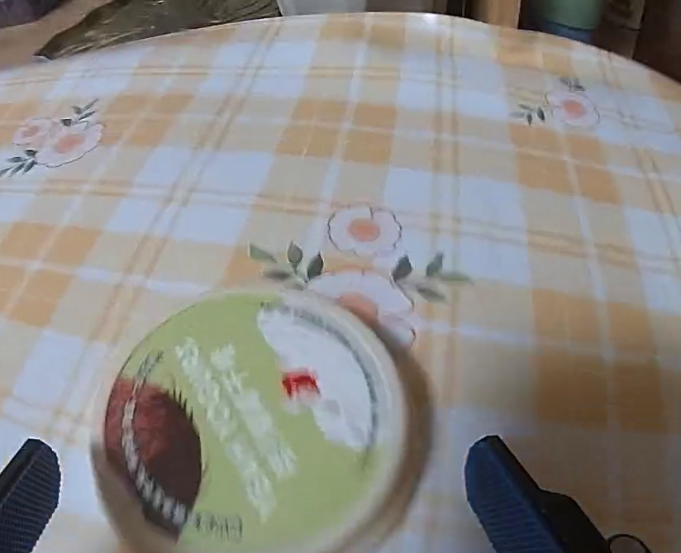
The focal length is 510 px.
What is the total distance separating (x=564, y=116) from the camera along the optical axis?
0.238 meters

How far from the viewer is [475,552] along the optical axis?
114 mm

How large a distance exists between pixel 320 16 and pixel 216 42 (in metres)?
0.067

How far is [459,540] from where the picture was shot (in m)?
0.116

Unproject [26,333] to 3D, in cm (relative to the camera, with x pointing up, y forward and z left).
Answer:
(-1.9, 15.4, 11.0)

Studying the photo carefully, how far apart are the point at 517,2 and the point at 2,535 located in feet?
1.068

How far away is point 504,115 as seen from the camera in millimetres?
237

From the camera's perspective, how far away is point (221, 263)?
174 millimetres

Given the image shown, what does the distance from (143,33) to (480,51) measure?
285 millimetres

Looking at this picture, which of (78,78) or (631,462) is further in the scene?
(78,78)

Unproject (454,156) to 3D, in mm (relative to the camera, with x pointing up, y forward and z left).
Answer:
(52, 215, -50)

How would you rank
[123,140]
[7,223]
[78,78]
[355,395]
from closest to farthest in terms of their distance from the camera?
[355,395]
[7,223]
[123,140]
[78,78]

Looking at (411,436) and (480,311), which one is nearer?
(411,436)

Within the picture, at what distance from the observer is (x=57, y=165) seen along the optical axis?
0.712 ft

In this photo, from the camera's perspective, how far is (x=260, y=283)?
0.169 m

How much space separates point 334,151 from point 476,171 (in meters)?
0.061

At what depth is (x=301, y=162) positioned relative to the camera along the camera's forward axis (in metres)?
0.211

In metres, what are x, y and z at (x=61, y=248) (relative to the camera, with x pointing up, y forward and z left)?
(0.012, 0.180, 0.109)

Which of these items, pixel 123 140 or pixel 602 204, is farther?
pixel 123 140

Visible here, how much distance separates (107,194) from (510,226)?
16.5 cm

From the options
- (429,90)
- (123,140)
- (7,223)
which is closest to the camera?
(7,223)

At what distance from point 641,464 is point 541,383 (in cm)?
4.2

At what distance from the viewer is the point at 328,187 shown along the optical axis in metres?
0.200
